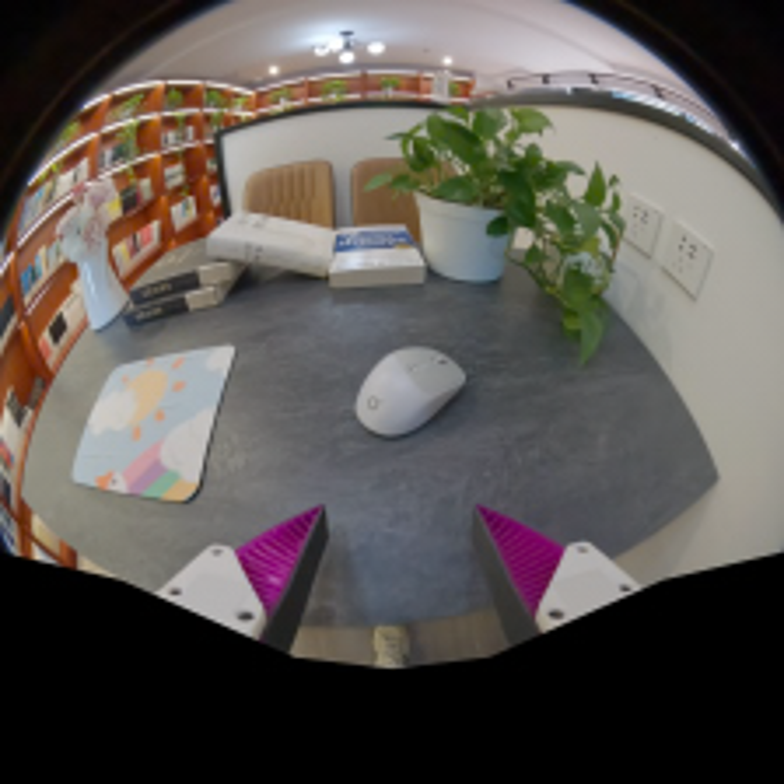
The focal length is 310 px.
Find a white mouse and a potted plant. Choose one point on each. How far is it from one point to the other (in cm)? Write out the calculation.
White mouse: at (407, 386), depth ~ 24.9 cm
Potted plant: at (477, 176), depth ~ 27.8 cm
Difference in the image plane ~ 25.8 cm
Depth difference = 27.8 - 24.9 = 2.9 cm
Distance = sqrt(difference in the image plane**2 + depth difference**2) = sqrt(25.8**2 + 2.9**2) = 26.0 cm
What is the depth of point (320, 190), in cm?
105.7
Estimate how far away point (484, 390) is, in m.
0.295
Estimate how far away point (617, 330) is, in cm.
38.3
